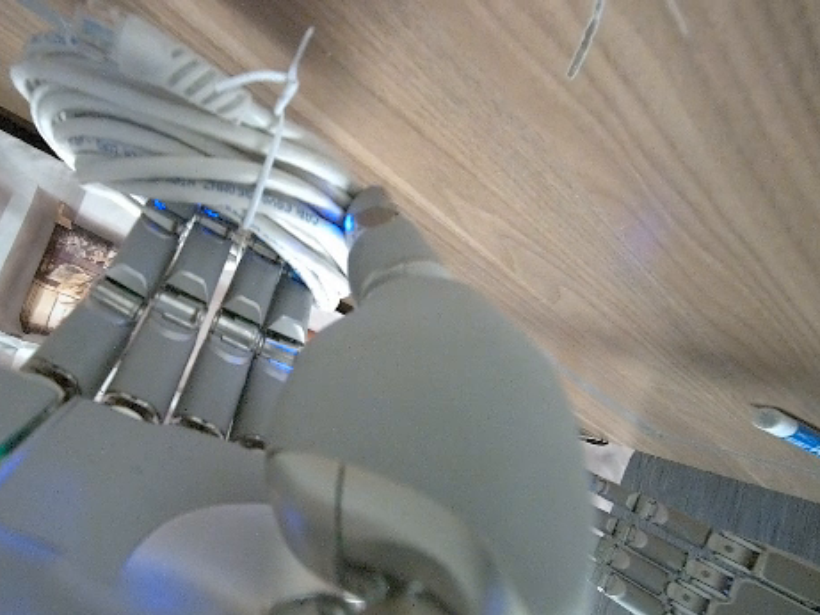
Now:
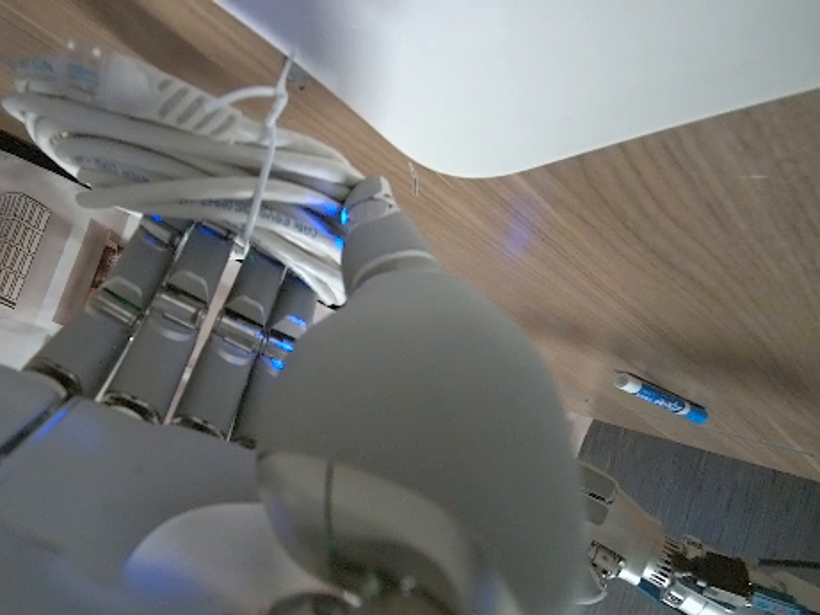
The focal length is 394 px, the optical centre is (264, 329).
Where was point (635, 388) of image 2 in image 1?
[789, 430]
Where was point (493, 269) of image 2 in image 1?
[644, 241]
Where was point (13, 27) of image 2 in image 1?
out of view
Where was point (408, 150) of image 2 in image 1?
out of view
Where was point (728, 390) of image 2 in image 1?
out of view
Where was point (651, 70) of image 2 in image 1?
out of view
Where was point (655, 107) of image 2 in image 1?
out of view
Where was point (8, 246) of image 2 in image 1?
out of view
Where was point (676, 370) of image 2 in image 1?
out of view
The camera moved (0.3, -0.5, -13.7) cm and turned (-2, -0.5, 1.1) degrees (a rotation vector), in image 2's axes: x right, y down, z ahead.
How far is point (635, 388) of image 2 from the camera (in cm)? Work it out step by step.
In image 1: (789, 430)
Lens distortion: small, but non-square pixels can throw off triangulation
Estimated depth ≈ 46.3 cm
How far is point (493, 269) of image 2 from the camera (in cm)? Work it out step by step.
In image 1: (644, 241)
Lens distortion: small
Corrected for the turn = (644, 241) rotated by (2, 0.5, -1.1) degrees = (652, 218)
Parallax in x = 652 - 493 = 159 px
Pixels from centre = 652 - 264 = 388 px
Depth = (focal length · move right - pixels from centre · move ahead) / parallax = (394 · 0.3 - 388 · (-13.7)) / 159 = (118.2 - (-5315.6)) / 159 = 5433.8 / 159 = 34.2 cm
